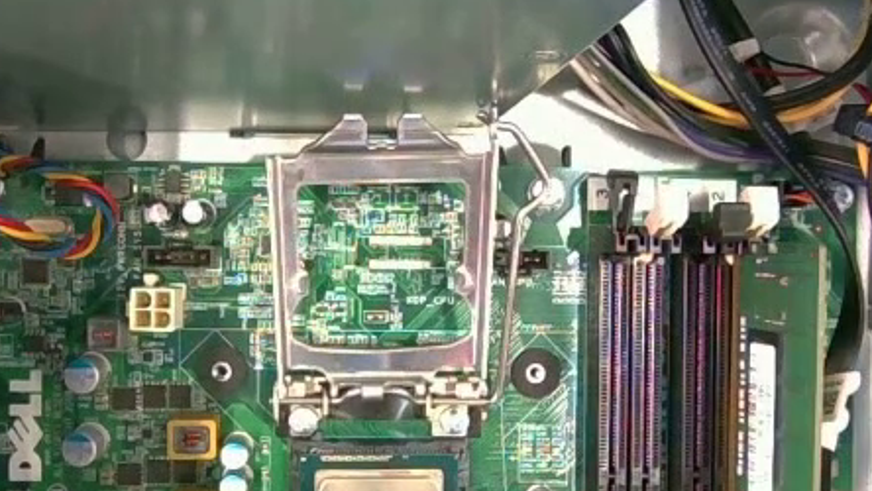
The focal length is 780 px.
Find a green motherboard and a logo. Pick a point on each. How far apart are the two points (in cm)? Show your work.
Green motherboard: at (114, 425), depth ≈ 18.6 cm
Logo: at (26, 435), depth ≈ 18.5 cm
Offset in the image plane ≈ 2.1 cm
Depth offset = 18.6 − 18.5 = 0.1 cm
Straight-line distance = √(offset in the image plane² + depth offset²) = √(2.1² + 0.1²) = 2.1 cm
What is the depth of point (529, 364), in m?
0.189
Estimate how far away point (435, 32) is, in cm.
10.9
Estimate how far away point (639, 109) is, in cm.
18.4
